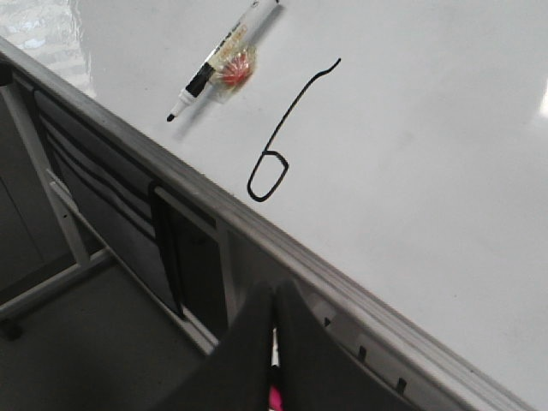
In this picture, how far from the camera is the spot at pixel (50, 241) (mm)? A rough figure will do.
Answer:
1262 millimetres
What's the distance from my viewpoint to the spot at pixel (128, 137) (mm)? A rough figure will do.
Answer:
412 millimetres
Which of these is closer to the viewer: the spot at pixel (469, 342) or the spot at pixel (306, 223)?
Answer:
the spot at pixel (469, 342)
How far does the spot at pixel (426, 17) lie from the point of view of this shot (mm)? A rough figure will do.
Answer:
291 millimetres
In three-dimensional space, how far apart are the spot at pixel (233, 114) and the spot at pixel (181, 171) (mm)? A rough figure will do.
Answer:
68 millimetres
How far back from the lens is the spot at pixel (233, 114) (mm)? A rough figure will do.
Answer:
357 millimetres
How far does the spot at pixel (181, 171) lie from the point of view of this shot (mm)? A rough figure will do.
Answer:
365 millimetres
